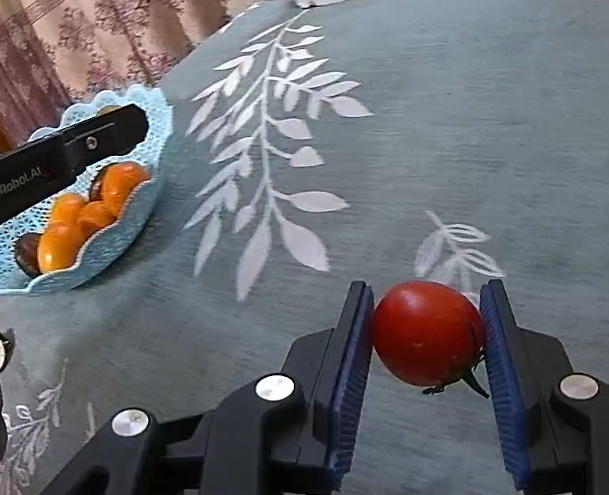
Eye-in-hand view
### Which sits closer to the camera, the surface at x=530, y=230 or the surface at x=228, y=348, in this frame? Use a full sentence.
Weighing the surface at x=530, y=230 against the surface at x=228, y=348 for camera distance, the nearer is the surface at x=530, y=230.

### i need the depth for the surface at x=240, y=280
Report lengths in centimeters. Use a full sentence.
The z-distance from the camera to the surface at x=240, y=280 is 26.7 centimeters.

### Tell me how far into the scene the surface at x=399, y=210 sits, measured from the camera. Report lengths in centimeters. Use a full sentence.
The range from the camera to the surface at x=399, y=210 is 24.5 centimeters.

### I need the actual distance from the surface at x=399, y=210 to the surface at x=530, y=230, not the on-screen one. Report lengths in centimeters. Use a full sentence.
The actual distance between the surface at x=399, y=210 and the surface at x=530, y=230 is close to 7.0 centimeters.

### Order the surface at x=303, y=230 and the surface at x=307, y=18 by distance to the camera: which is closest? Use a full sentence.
Between the surface at x=303, y=230 and the surface at x=307, y=18, the lens is nearest to the surface at x=303, y=230.

